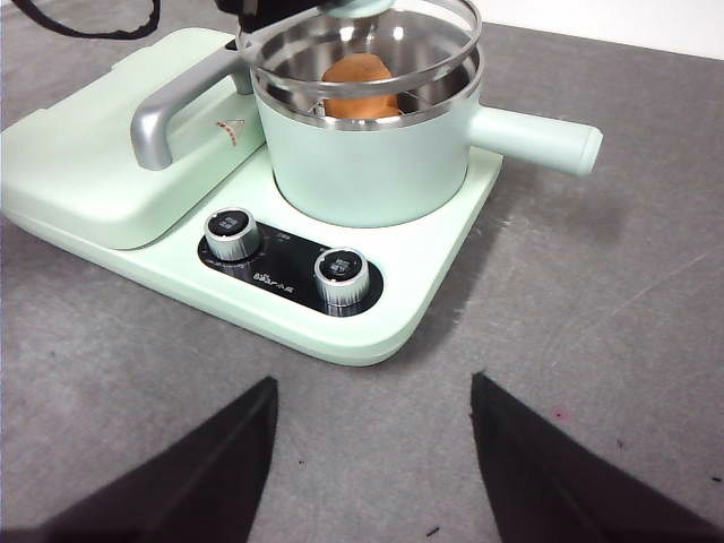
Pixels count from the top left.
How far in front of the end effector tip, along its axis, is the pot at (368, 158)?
~21 centimeters
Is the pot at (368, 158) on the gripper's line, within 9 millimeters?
no
